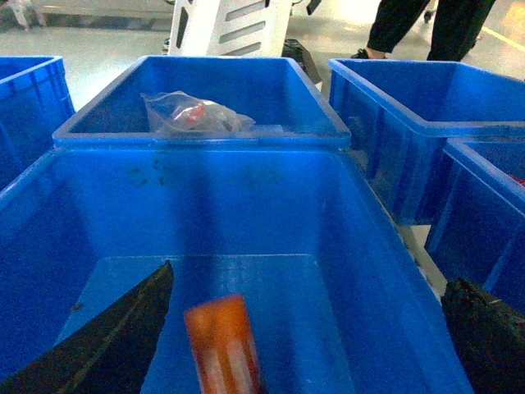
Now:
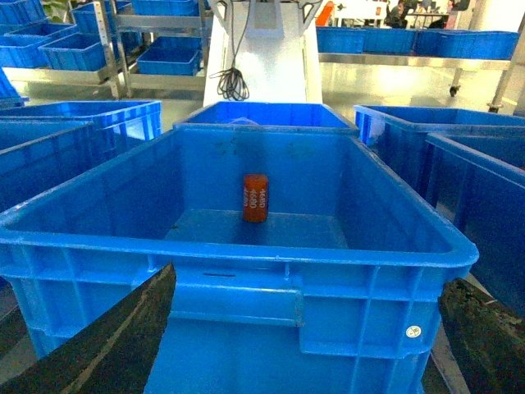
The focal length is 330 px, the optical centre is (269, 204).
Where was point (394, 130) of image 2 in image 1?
[395, 123]
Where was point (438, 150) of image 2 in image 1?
[463, 171]
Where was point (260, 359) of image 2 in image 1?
out of view
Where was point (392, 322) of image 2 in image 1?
out of view
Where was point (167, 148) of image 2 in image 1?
[36, 198]
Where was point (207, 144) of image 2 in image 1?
[115, 171]
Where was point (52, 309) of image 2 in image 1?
out of view
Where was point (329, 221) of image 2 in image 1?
[306, 266]
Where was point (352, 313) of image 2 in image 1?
out of view
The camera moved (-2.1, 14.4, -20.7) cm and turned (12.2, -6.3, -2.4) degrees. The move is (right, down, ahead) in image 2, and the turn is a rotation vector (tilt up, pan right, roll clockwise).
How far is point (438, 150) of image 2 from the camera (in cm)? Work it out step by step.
Match in image 1: (463, 171)
Lens distortion: small
With the camera's turn undone = (463, 171) rotated by (-12.2, 6.3, 2.4) degrees = (516, 251)
Disparity in y = 251 - 150 = 101 px
Pixels from centre = 251 - 204 = 47 px
Depth = (focal length × move down - pixels from centre × move ahead) / disparity = (330 × 14.4 - 47 × (-20.7)) / 101 = (4752 - (-972.9)) / 101 = 5724.9 / 101 = 56.7 cm
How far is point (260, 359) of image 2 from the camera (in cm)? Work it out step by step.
Match in image 1: out of view, so can't triangulate
Depth ≈ 23.7 cm
